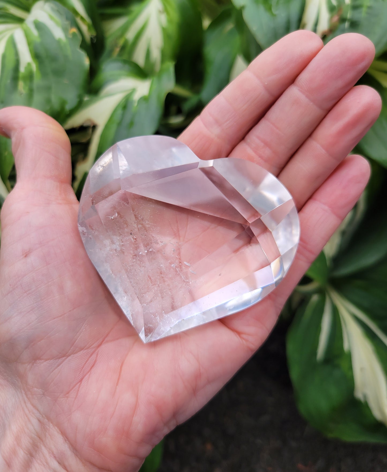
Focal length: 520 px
Subtracting the depth of the spot at pixel (11, 393) from that of the spot at pixel (315, 331) gives 3.9 cm.
The range from the camera to the quartz heart near (184, 232) is 20.0 cm.
From the viewpoint of this photo, the spot at pixel (37, 384) is 18.3 cm away.
